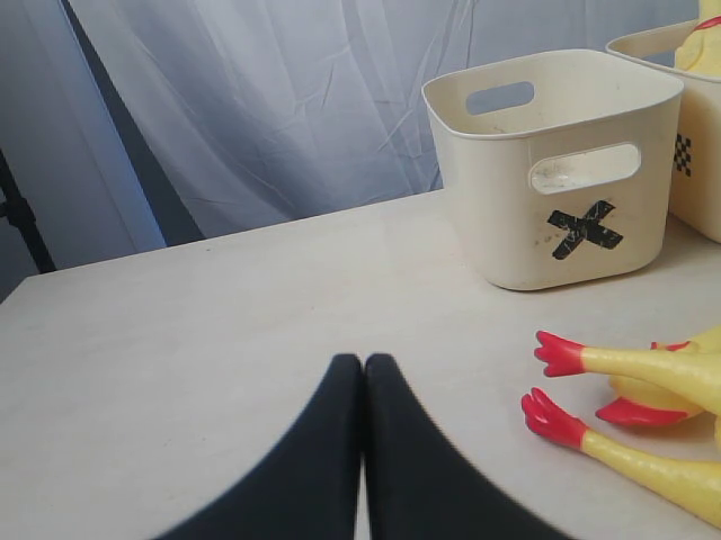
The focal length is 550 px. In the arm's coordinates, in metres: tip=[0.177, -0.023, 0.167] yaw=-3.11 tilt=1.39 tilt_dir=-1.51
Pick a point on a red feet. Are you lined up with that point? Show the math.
Red feet: pixel (546, 419)
Going straight down, the gripper lands: below the image
Error right in the image ≈ 0.077 m
Error up in the image ≈ 0.140 m
Image right, in the arm's axes = (cos(yaw), sin(yaw)) = (cos(-3.11), sin(-3.11)) = (-1.000, -0.032)
Image up, in the arm's axes = (-sin(yaw), cos(yaw)) = (0.032, -1.000)
Move = error right · image right + error up · image up = 0.077 · (-1.000, -0.032) + 0.140 · (0.032, -1.000) = (-0.073, -0.142) m
Goal = tip + move = (0.177, -0.023) + (-0.073, -0.142) = (0.104, -0.165) m
Length of the move = √((-0.073)² + (-0.142)²) = 0.160 m
Lined up (within 0.02 m)? 0.160 ≥ 0.02, so no
